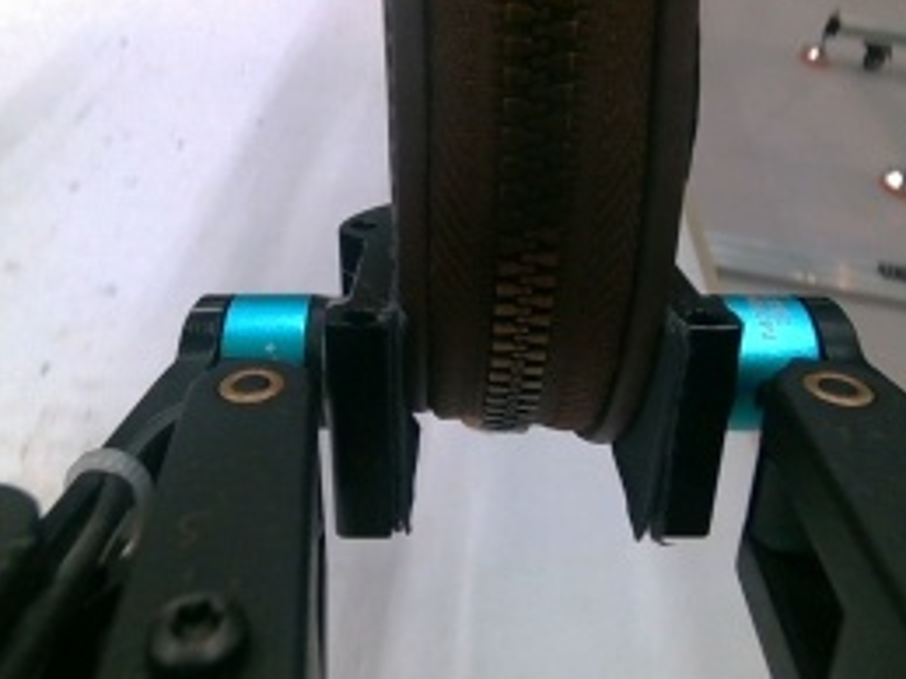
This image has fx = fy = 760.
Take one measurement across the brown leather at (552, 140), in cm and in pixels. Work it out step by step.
Physical size ≈ 3.0 cm
Edge pixels: (393, 140), (690, 140)
Size in the image = 690 - 393 = 297 px
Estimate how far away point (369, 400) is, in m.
0.08
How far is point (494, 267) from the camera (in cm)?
8.2
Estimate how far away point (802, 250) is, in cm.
151.0
